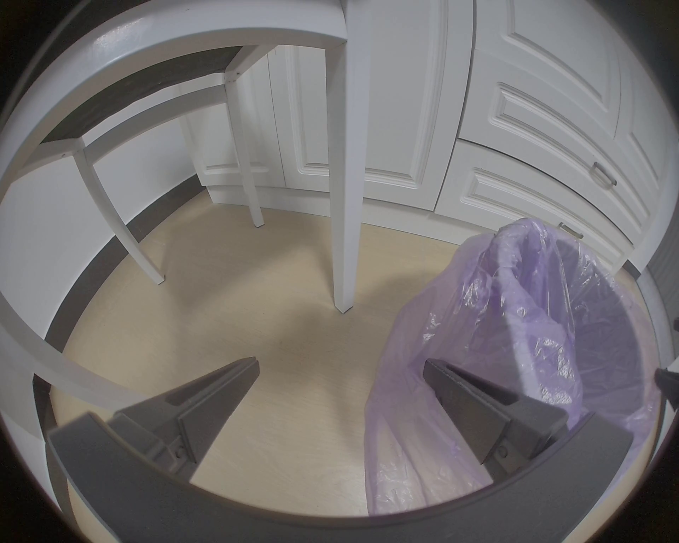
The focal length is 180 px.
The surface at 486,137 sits 9.5 in from the camera.
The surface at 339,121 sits 4.6 in from the camera.
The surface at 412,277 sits 15.2 in from the camera.
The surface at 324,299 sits 13.8 in from the camera.
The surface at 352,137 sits 5.0 in from the camera.
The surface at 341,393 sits 9.5 in from the camera.
